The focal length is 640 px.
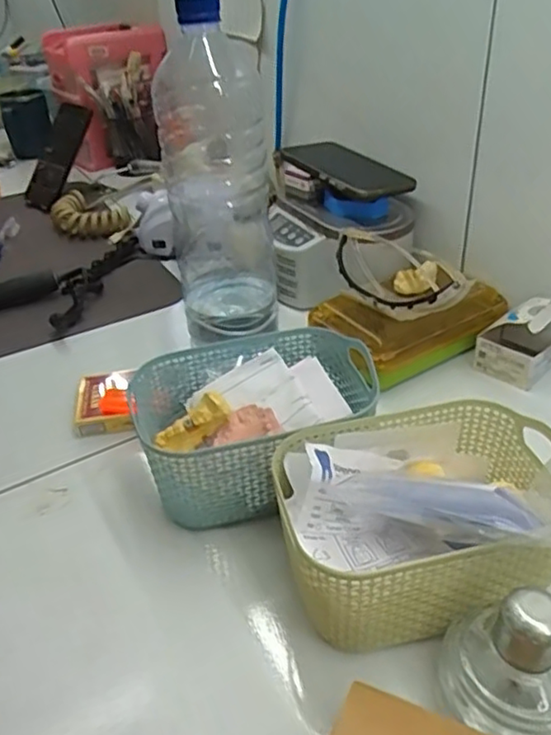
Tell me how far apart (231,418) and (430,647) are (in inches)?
7.89

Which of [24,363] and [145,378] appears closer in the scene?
[145,378]

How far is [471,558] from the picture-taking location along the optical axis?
33.5cm

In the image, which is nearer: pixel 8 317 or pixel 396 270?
pixel 396 270

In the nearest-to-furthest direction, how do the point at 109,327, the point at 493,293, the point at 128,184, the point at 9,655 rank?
the point at 9,655 → the point at 493,293 → the point at 109,327 → the point at 128,184

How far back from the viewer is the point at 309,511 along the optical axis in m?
0.385

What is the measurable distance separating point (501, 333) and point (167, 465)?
35.8 cm

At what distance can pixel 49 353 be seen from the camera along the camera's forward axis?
2.146ft

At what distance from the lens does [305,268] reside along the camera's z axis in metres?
0.674

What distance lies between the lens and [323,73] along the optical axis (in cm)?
82.7

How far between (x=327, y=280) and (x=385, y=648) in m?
0.393

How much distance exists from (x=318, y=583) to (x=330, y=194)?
0.445 metres

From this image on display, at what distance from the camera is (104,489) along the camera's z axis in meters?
0.499

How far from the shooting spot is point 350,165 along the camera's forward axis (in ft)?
2.323

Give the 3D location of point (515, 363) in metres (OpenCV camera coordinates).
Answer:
(0.212, -0.004, 0.561)

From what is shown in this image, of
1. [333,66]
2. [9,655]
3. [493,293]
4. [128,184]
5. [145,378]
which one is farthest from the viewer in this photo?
[128,184]

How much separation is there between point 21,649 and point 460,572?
263 millimetres

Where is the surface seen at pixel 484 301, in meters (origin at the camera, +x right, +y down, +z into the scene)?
(0.198, -0.063, 0.600)

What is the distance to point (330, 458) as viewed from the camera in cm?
40.3

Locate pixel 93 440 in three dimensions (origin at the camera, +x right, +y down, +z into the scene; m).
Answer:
(-0.154, 0.062, 0.543)

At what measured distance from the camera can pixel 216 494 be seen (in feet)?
1.417

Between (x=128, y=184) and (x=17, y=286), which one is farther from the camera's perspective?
(x=128, y=184)

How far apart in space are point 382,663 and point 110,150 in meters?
0.997
